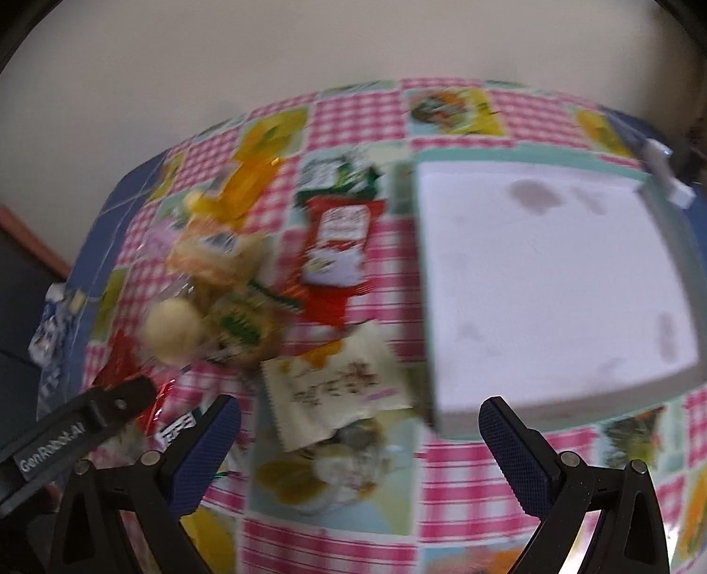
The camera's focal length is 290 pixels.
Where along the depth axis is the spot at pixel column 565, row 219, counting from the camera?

19.9 cm

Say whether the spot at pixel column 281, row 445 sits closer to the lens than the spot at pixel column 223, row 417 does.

No

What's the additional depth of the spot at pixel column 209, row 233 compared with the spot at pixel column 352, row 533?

10.0 cm

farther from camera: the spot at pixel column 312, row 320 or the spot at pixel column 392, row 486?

The spot at pixel column 312, row 320

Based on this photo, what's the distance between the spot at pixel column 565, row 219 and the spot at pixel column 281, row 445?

29.2 cm

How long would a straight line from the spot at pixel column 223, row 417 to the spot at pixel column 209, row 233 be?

19.2 cm

